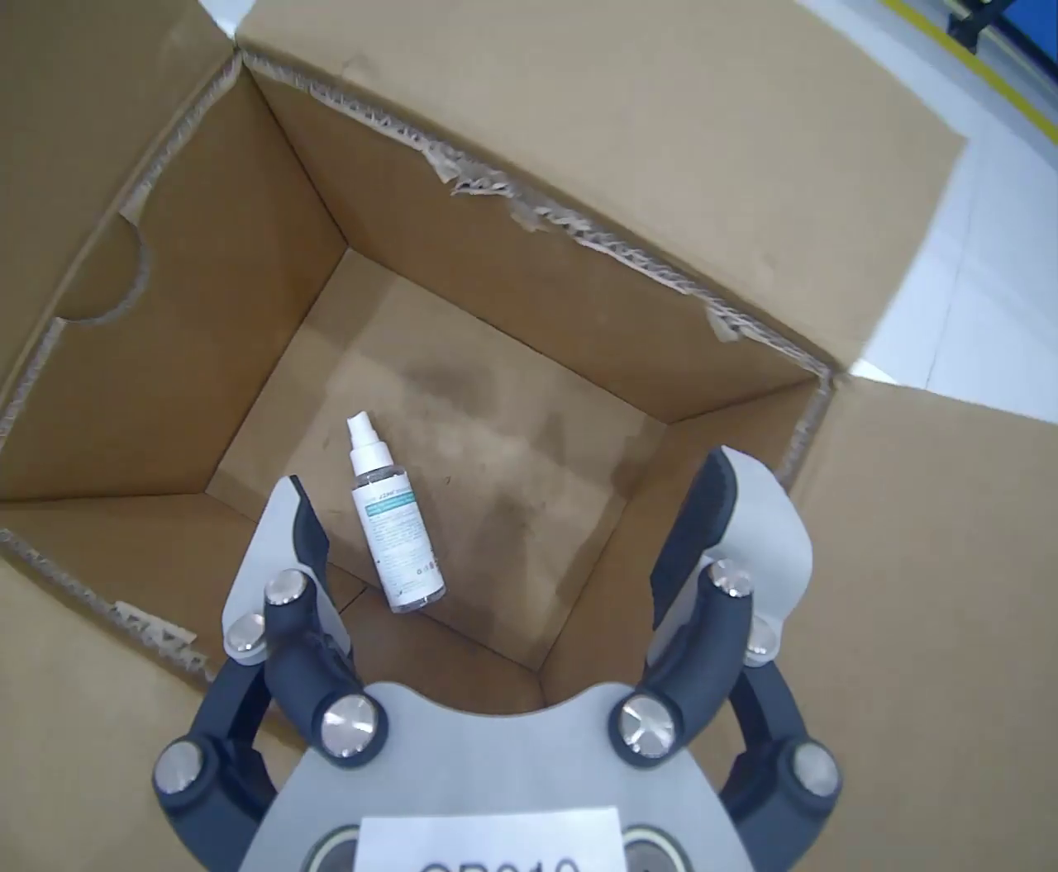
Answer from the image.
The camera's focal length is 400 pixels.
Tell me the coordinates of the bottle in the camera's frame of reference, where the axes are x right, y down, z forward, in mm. (-87, 43, 263)
